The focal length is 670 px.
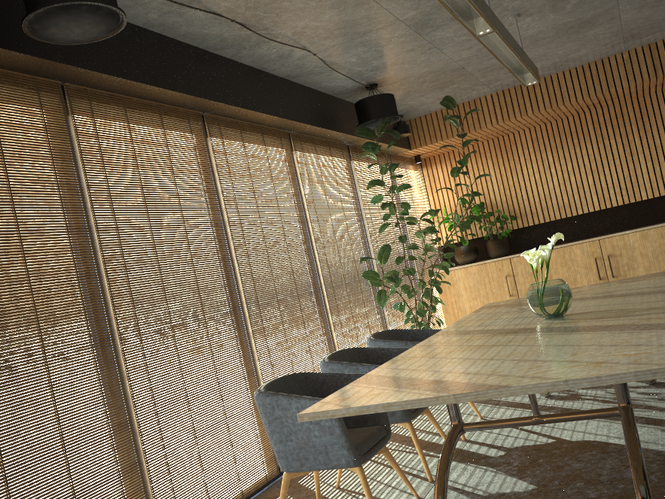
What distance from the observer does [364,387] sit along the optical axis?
334 centimetres

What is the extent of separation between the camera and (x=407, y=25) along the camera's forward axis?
5799 mm

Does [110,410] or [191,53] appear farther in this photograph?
[191,53]

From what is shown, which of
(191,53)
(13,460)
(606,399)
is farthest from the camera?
(606,399)

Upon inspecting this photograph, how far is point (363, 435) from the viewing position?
161 inches

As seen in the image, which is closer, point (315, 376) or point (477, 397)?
point (477, 397)

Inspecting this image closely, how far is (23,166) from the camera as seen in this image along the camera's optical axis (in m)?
3.86

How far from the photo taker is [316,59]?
6.19 metres

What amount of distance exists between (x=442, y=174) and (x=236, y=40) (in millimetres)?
5884

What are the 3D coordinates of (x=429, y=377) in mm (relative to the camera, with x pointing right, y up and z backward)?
(472, -620, -3221)

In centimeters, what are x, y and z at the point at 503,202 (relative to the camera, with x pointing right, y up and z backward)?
(263, 72, -1023)

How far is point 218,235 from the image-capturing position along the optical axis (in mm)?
5399

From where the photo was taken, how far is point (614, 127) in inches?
374

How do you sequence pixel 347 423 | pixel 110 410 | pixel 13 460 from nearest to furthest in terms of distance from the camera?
pixel 13 460
pixel 110 410
pixel 347 423

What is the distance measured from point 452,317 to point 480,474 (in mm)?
5692

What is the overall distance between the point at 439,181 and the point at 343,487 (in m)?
6.69

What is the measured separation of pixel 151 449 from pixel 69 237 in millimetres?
1423

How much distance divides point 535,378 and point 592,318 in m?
1.52

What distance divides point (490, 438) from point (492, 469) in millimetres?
763

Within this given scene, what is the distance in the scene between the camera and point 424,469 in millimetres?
4802

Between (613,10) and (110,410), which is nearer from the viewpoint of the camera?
(110,410)

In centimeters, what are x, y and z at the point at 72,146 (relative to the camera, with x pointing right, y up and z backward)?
(-162, 64, -422)

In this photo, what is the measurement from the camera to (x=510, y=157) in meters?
10.1
